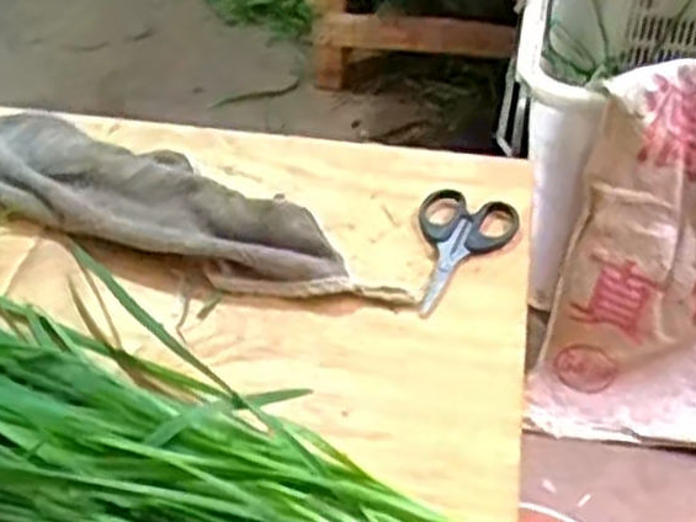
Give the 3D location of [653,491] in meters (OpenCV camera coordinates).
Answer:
(0.352, 0.267, 1.143)

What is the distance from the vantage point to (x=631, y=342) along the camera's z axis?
1.178m

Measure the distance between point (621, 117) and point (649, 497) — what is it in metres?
0.438

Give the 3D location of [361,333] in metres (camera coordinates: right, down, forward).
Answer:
(0.008, 0.042, 0.569)

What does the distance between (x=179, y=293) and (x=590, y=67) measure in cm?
109.4

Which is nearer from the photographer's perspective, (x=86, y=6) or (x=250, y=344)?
(x=250, y=344)

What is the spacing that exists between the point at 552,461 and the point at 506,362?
0.678 m

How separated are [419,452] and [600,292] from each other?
68.9 centimetres

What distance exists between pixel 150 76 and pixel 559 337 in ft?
3.963

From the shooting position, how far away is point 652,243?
1096 mm

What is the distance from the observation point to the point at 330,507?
0.413 metres

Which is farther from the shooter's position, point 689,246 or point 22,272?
point 689,246

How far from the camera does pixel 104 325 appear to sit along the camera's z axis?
1.865ft

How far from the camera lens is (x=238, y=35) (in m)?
2.099

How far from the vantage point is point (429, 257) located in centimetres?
61.8

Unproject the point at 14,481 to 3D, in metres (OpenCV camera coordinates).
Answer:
(-0.136, 0.090, 0.397)

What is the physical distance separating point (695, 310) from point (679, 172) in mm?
169

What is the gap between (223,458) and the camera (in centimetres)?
43.1

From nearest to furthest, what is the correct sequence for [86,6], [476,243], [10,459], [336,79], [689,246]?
[10,459] < [476,243] < [689,246] < [336,79] < [86,6]

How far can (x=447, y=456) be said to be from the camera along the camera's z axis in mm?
501

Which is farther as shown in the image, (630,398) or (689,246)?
(630,398)

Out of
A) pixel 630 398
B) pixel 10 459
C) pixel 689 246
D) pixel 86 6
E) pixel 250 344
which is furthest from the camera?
pixel 86 6

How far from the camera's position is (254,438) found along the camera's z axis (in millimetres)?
444
